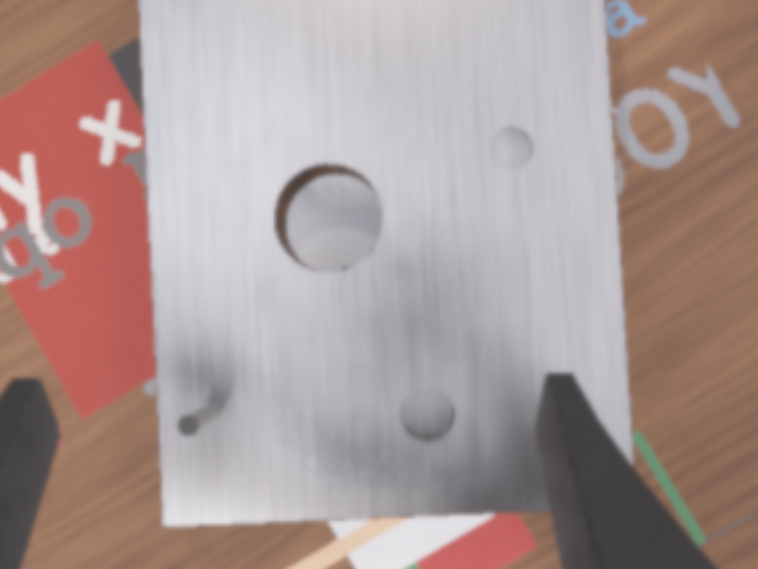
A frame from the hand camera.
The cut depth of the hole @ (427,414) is 1 cm.
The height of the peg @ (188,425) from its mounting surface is 2 cm.
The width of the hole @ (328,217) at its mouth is 2 cm.
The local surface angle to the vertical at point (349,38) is 90°.
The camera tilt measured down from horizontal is 87°.
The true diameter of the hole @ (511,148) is 1 cm.
